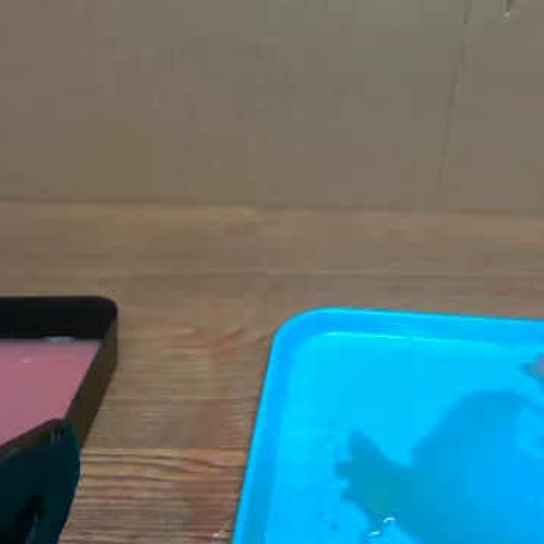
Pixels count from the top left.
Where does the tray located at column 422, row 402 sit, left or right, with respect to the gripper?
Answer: Right, judging by the image.
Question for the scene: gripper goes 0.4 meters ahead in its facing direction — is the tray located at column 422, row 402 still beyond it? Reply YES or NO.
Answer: NO
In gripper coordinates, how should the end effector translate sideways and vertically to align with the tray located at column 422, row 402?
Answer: It's 0.070 meters right and 0.149 meters down.
